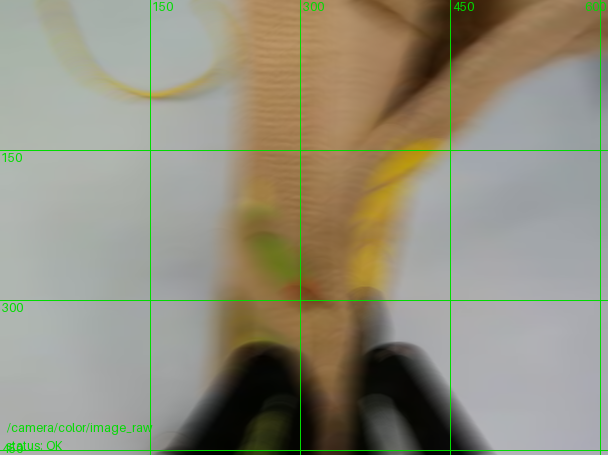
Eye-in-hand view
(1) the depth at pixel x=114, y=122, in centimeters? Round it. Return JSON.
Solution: {"estimate_cm": 68}
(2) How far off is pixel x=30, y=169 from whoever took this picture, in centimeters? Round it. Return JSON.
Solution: {"estimate_cm": 70}
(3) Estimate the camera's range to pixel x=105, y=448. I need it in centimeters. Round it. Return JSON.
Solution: {"estimate_cm": 72}
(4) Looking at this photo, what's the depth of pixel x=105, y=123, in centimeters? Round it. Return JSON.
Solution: {"estimate_cm": 68}
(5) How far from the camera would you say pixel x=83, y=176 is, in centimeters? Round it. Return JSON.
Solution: {"estimate_cm": 69}
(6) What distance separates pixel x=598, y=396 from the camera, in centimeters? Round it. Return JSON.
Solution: {"estimate_cm": 68}
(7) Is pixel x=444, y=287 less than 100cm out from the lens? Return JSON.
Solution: {"estimate": true}
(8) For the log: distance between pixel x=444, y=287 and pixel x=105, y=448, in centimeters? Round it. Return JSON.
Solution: {"estimate_cm": 93}
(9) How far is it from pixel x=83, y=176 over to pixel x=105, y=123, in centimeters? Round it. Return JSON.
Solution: {"estimate_cm": 13}
